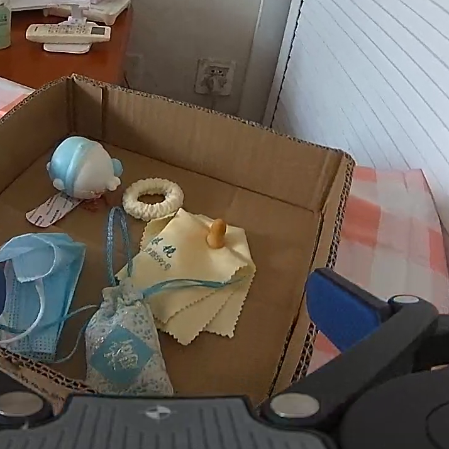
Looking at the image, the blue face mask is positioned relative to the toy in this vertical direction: down.
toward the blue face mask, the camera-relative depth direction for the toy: closer
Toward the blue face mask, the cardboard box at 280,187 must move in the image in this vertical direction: down.
